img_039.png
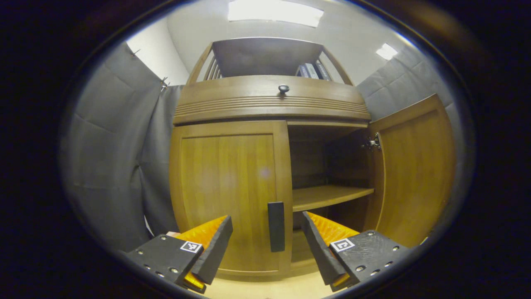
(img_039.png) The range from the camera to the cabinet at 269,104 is 12.7 inches.
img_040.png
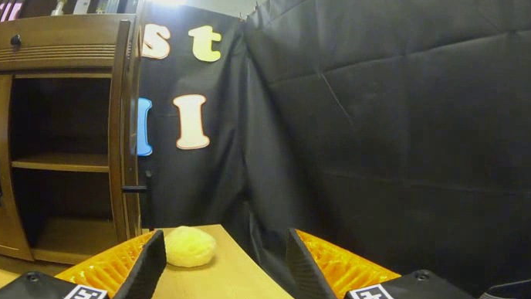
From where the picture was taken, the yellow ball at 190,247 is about 25.6 inches away.
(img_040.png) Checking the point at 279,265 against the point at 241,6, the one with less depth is the point at 279,265.
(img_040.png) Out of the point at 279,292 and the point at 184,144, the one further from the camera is the point at 184,144.
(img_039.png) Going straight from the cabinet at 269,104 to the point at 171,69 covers 78.6 inches.
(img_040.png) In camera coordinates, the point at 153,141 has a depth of 45.9 inches.
